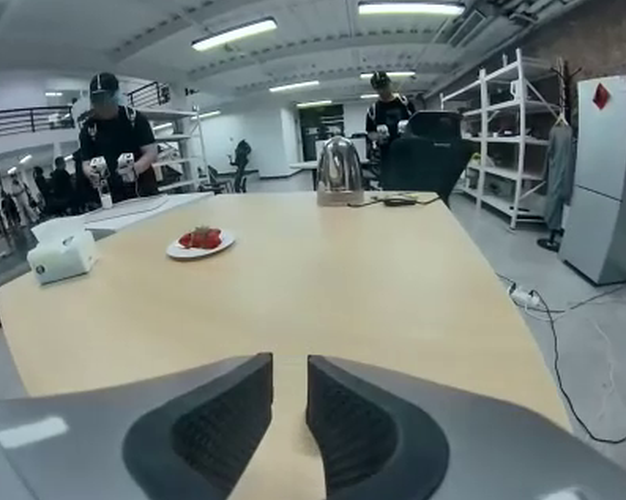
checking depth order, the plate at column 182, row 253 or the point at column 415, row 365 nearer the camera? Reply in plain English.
I'd say the point at column 415, row 365.
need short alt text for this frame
Wrist view of a wooden table in a workshop
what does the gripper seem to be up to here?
The open gripper is over a table with a few items on it and isn't holding anything, so the exact task isn't clear.
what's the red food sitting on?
a white plate
